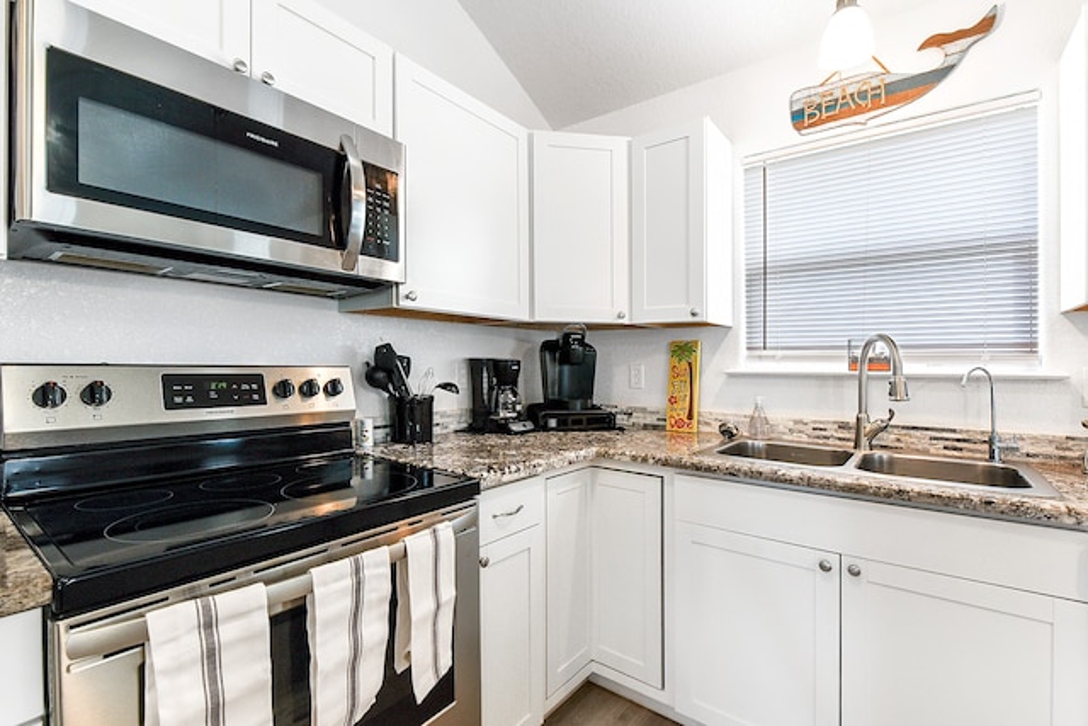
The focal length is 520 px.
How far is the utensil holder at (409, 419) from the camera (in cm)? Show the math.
Edges: (412, 395), (412, 444)
Physical span ≈ 18.2 cm
Span in pixels = 444 − 395 = 49 px
Distance = focal length × physical span ÷ span in pixels = 520 × 18.2 ÷ 49 = 193.1 cm
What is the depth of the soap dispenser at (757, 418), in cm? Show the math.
Edges: (759, 396), (759, 439)
Physical span ≈ 17.5 cm
Span in pixels = 439 − 396 = 43 px
Distance = focal length × physical span ÷ span in pixels = 520 × 17.5 ÷ 43 = 211.6 cm
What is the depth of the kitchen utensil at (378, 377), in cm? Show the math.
Edges: (363, 375), (395, 390)
Physical span ≈ 12.5 cm
Span in pixels = √((395 − 363)² + (390 − 375)²) = 35 px
Distance = focal length × physical span ÷ span in pixels = 520 × 12.5 ÷ 35 = 185.7 cm
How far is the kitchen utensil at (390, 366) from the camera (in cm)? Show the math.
Edges: (374, 350), (410, 389)
Physical span ≈ 18.8 cm
Span in pixels = √((410 − 374)² + (389 − 350)²) = 53 px
Distance = focal length × physical span ÷ span in pixels = 520 × 18.8 ÷ 53 = 184.5 cm
